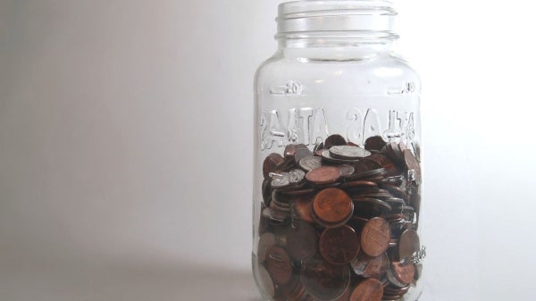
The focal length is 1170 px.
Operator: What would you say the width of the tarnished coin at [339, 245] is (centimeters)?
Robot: Approximately 1.9 centimeters
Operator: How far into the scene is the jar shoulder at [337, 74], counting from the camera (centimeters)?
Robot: Approximately 63.5 centimeters
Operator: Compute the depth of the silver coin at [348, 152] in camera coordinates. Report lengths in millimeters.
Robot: Approximately 600 millimeters
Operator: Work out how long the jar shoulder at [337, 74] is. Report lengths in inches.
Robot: Approximately 3.5 inches
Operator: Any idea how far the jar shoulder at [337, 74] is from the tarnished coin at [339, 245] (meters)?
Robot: Approximately 0.109 meters
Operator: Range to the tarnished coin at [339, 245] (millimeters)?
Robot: Approximately 571 millimeters
